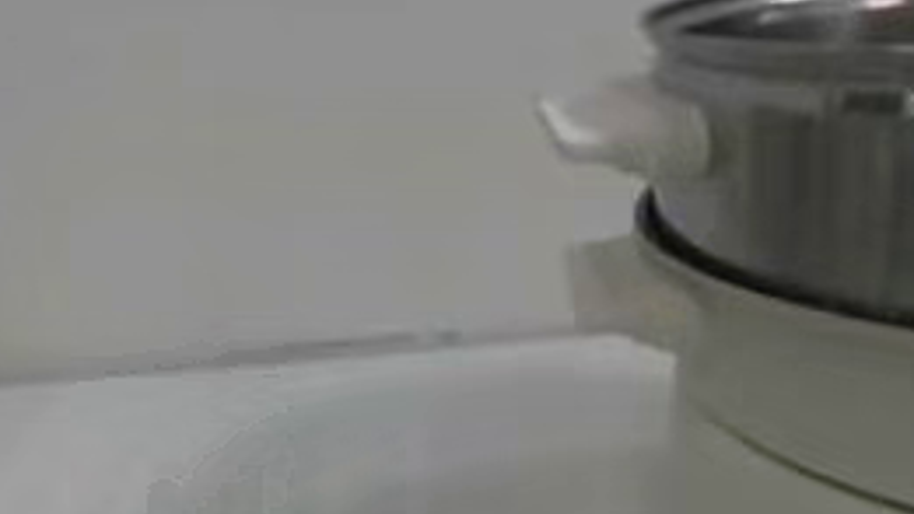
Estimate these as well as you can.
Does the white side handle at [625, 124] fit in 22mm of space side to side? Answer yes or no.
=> no
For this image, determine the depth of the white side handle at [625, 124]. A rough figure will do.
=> ~0.36m
